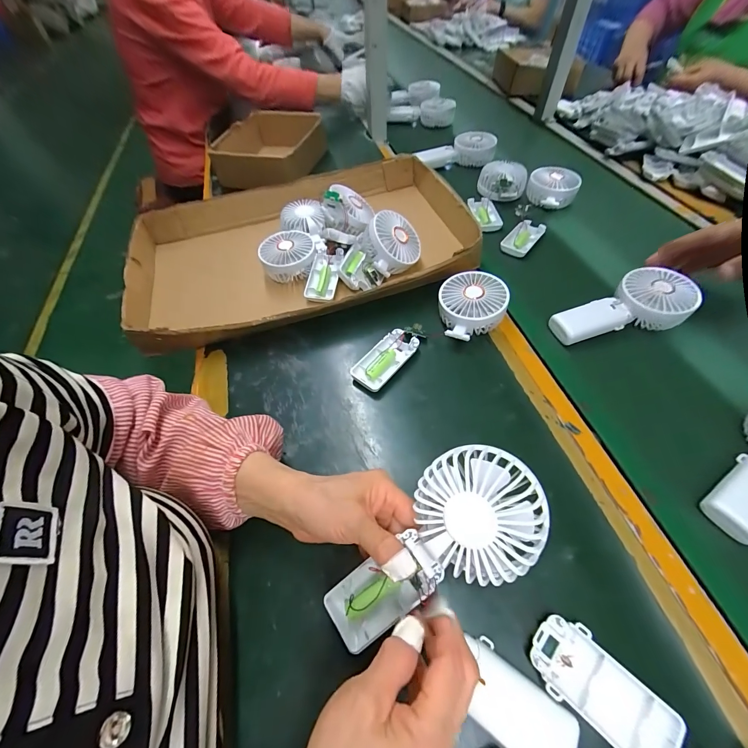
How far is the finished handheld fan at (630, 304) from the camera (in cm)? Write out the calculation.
Endpoints: (549, 319), (702, 294)
True size ~ 20.1 cm
Size in the image = sqrt((702 - 549)**2 + (319 - 294)**2) = 155 px
Focal length ~ 340 px
Depth = focal length * true size / size in the image = 340 * 20.1 / 155 = 44.1 cm
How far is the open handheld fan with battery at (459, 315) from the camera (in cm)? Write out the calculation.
Endpoints: (371, 393), (498, 277)
True size ~ 21.6 cm
Size in the image = sqrt((498 - 371)**2 + (393 - 277)**2) = 172 px
Depth = focal length * true size / size in the image = 340 * 21.6 / 172 = 42.7 cm
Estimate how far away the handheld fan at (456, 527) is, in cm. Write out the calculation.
Endpoints: (323, 602), (544, 491)
True size ~ 17.6 cm
Size in the image = sqrt((544 - 323)**2 + (602 - 491)**2) = 247 px
Depth = focal length * true size / size in the image = 340 * 17.6 / 247 = 24.2 cm
